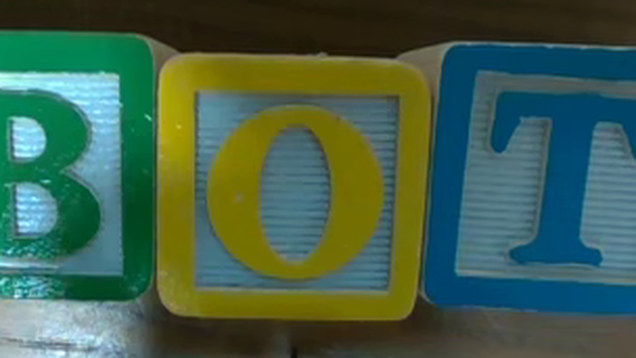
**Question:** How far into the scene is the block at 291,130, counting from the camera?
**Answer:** 73 millimeters

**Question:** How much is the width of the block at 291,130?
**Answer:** 29 millimeters

